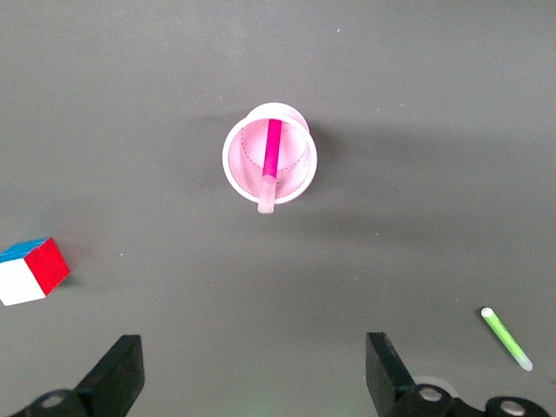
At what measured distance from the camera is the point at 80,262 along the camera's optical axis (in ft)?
1.76

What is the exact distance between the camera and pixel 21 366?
2.040ft

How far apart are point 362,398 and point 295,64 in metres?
0.52

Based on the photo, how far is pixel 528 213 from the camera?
1.568 feet

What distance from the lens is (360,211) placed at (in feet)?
1.60

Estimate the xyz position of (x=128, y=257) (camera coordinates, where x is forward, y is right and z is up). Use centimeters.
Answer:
(53.1, -20.8, -6.9)

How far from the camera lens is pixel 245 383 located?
61.3cm

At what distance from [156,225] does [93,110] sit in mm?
160

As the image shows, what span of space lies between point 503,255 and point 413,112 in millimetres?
234

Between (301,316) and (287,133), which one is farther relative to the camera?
(301,316)

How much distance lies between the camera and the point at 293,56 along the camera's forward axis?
1.380 feet

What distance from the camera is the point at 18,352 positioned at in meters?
0.61

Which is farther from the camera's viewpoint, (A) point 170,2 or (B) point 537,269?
(B) point 537,269

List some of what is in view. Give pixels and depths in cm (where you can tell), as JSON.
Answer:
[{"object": "pink cup", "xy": [297, 166]}, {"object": "pink marker", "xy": [271, 162], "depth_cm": 39.6}, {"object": "cube", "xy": [27, 271], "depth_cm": 47.8}]

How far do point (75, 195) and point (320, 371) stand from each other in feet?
1.44

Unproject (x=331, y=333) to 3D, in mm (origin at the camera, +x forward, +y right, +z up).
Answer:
(565, 80, -186)

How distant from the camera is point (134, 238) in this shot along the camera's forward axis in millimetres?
518

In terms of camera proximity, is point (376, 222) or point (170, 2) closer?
point (170, 2)
